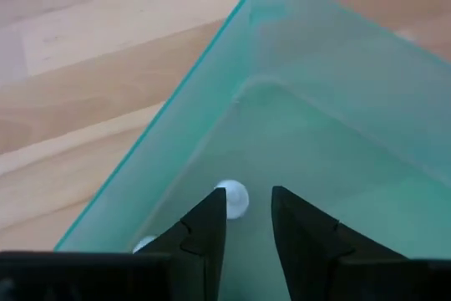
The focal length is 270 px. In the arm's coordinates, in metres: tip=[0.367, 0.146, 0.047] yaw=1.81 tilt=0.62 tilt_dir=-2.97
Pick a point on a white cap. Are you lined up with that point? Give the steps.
White cap: pixel (235, 188)
Where the gripper would land if lowered straight down: (230, 209)
Offset right in the image ≈ 0.003 m
Offset up in the image ≈ 0.013 m
Image right, in the arm's axes = (cos(yaw), sin(yaw)) = (cos(1.81), sin(1.81)) = (-0.237, 0.972)
Image up, in the arm's axes = (-sin(yaw), cos(yaw)) = (-0.972, -0.237)
Move = offset right * image right + offset up * image up = 0.003 * (-0.237, 0.972) + 0.013 * (-0.972, -0.237) = (-0.013, 0.000) m
Goal = tip + move = (0.367, 0.146) + (-0.013, 0.000) = (0.354, 0.146) m
Distance to move = sqrt((-0.013)^2 + 0.000^2) = 0.013 m
Lined up (within 0.02 m)? 0.013 < 0.02, so yes
